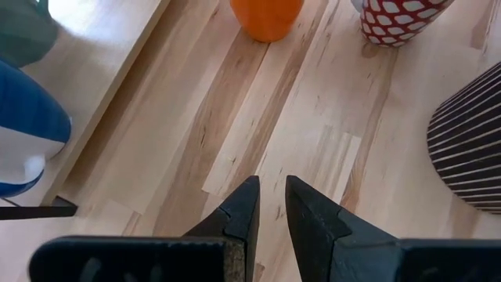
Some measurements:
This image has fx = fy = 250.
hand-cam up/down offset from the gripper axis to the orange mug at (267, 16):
Up: 3.5 inches.
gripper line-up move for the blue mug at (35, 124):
Left: 7.2 inches and up: 0.1 inches.
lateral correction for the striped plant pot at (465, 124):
Right.
